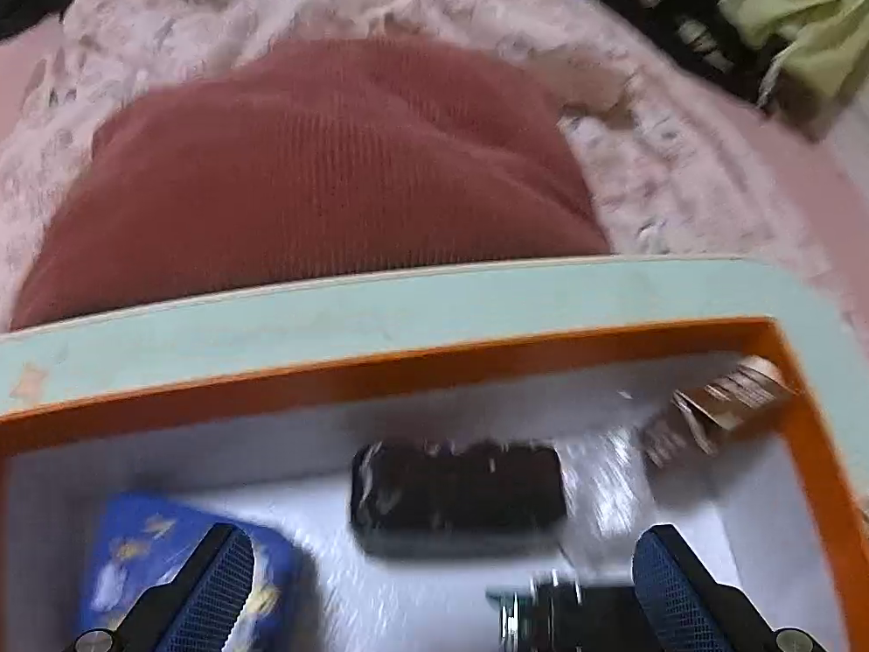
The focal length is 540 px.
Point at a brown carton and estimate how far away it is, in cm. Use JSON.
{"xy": [723, 405], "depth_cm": 14.6}
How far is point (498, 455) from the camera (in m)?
0.16
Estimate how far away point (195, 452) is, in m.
0.15
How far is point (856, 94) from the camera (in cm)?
69.6
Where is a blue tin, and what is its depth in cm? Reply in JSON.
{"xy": [267, 629], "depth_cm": 13.3}
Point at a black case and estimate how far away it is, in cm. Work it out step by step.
Pixel: (461, 501)
Opposite edges: (349, 501), (566, 501)
Span in pixels = 566 - 349 = 217 px
Physical span: about 6.4 cm
Distance = focal length * physical span / span in pixels = 540 * 6.4 / 217 = 15.9 cm
